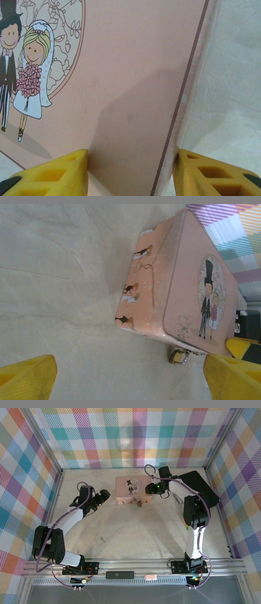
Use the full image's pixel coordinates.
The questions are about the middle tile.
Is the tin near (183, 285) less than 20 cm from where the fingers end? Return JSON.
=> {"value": true}
